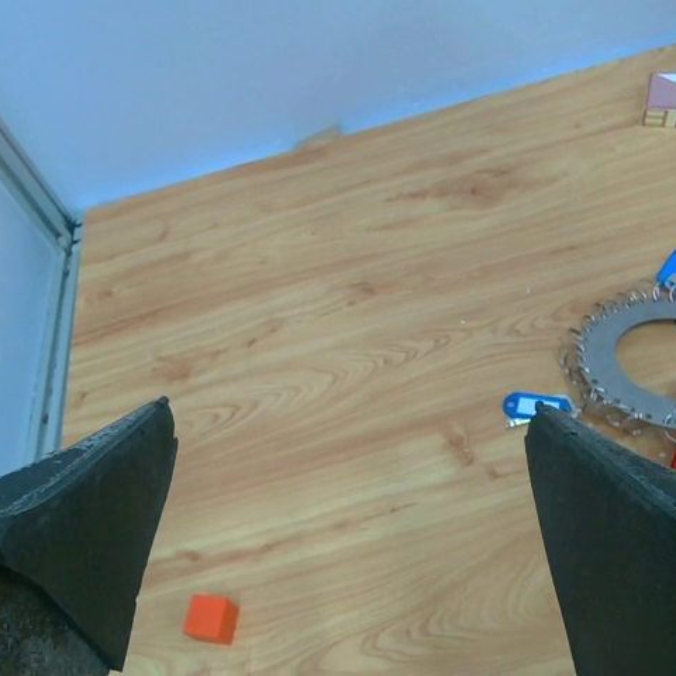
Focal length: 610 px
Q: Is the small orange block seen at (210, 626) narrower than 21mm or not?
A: no
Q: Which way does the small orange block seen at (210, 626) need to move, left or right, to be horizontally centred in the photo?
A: right
